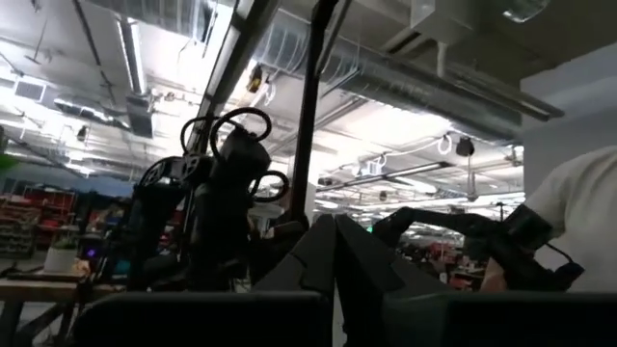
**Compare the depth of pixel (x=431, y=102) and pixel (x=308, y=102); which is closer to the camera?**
Pixel (x=308, y=102).

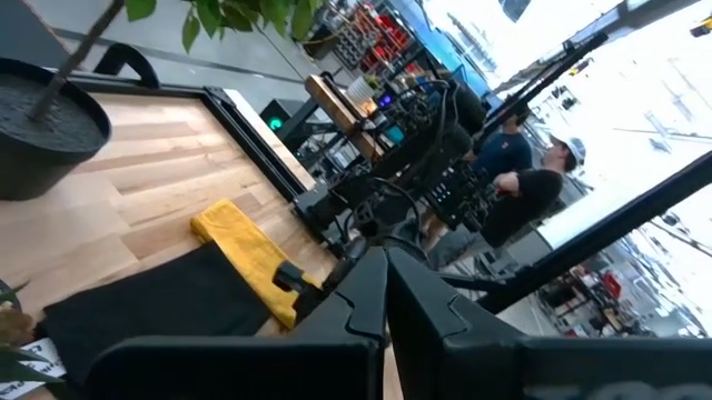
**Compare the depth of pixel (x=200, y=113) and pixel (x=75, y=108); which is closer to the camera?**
Pixel (x=75, y=108).

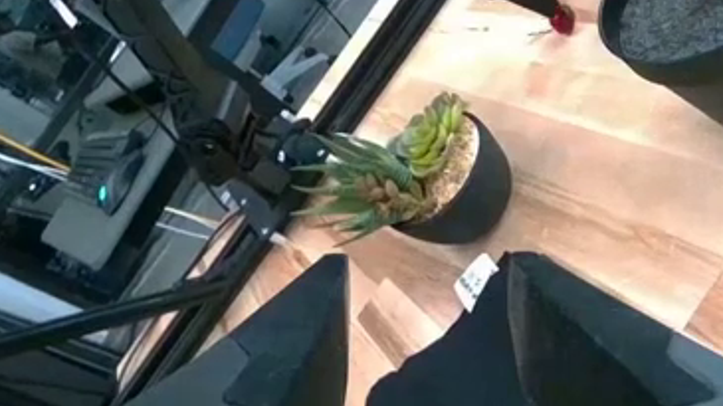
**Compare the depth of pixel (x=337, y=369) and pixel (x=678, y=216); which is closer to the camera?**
Pixel (x=337, y=369).

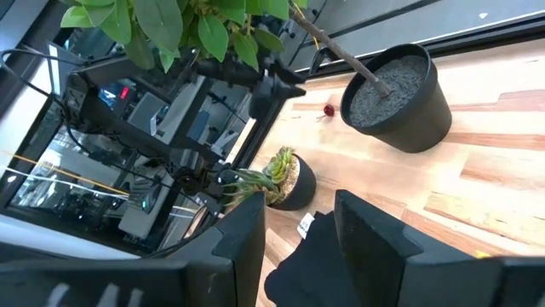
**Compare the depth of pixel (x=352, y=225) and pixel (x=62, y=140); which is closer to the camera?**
Pixel (x=352, y=225).

